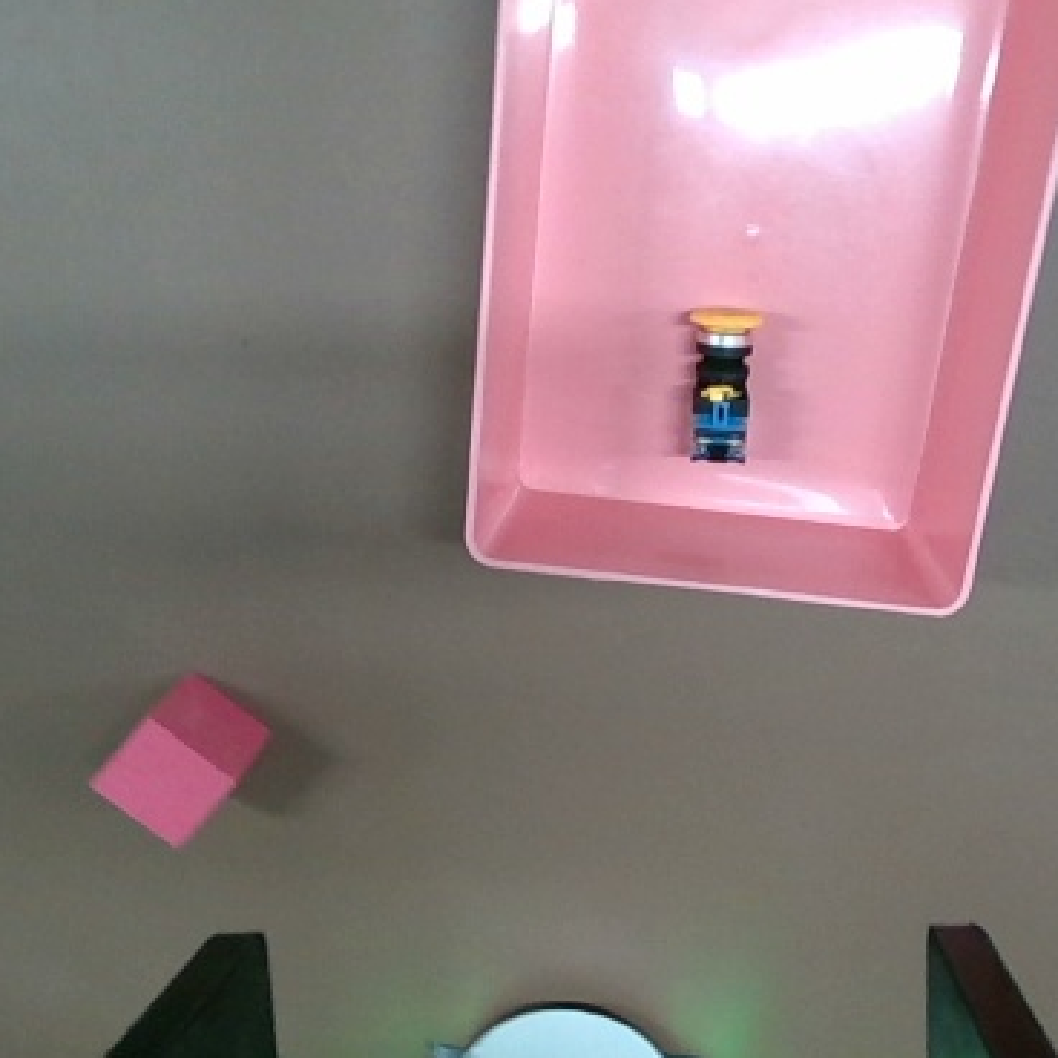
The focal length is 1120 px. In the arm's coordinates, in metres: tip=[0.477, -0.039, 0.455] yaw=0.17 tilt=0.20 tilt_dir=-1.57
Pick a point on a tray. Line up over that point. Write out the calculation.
Tray: pixel (501, 217)
Spot straight below the gripper: (673, 389)
Offset right in the image ~ -0.076 m
Offset up in the image ~ 0.092 m
Image right, in the arm's axes = (cos(yaw), sin(yaw)) = (cos(0.17), sin(0.17)) = (0.986, 0.169)
Image up, in the arm's axes = (-sin(yaw), cos(yaw)) = (-0.169, 0.986)
Move = offset right * image right + offset up * image up = -0.076 * (0.986, 0.169) + 0.092 * (-0.169, 0.986) = (-0.090, 0.078) m
Target = tip + move = (0.477, -0.039) + (-0.090, 0.078) = (0.387, 0.039) m
Distance to move = sqrt((-0.090)**2 + 0.078**2) = 0.119 m
Already lined up (within 0.02 m)? 0.119 >= 0.02, so no
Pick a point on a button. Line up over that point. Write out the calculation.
Button: pixel (720, 383)
Spot straight below the gripper: (673, 389)
Offset right in the image ~ 0.024 m
Offset up in the image ~ 0.010 m
Image right, in the arm's axes = (cos(yaw), sin(yaw)) = (cos(0.17), sin(0.17)) = (0.986, 0.169)
Image up, in the arm's axes = (-sin(yaw), cos(yaw)) = (-0.169, 0.986)
Move = offset right * image right + offset up * image up = 0.024 * (0.986, 0.169) + 0.010 * (-0.169, 0.986) = (0.022, 0.014) m
Target = tip + move = (0.477, -0.039) + (0.022, 0.014) = (0.499, -0.025) m
Distance to move = sqrt(0.022**2 + 0.014**2) = 0.026 m
Already lined up (within 0.02 m)? 0.026 >= 0.02, so no
